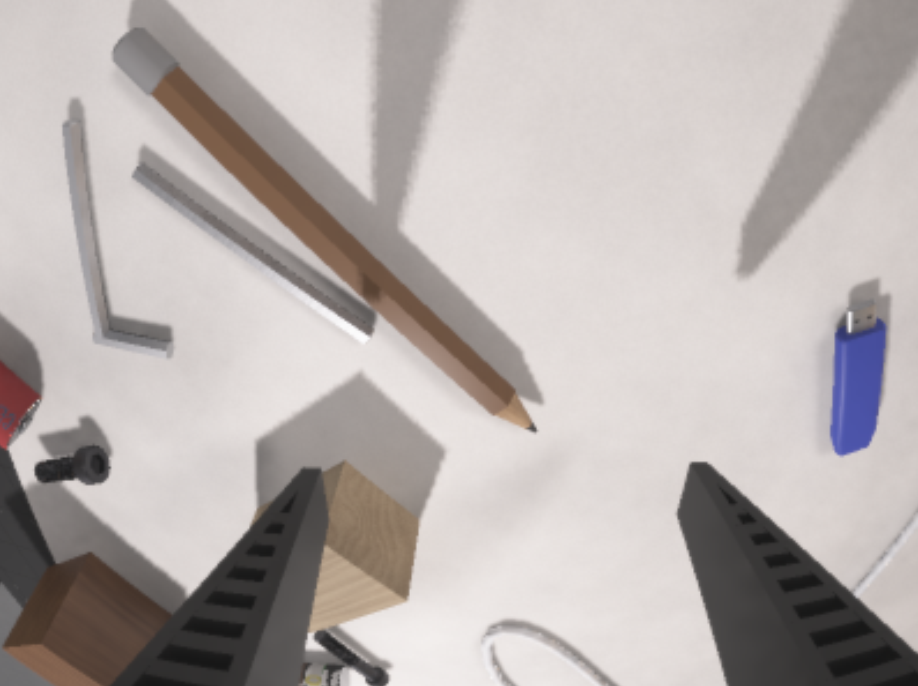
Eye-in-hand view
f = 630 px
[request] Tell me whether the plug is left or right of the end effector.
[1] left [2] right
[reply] 2
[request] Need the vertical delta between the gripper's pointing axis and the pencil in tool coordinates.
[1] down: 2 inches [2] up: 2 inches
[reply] 2
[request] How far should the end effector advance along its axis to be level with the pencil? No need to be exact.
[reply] 1 inch
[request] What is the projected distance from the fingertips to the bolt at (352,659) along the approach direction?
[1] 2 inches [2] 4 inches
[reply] 1
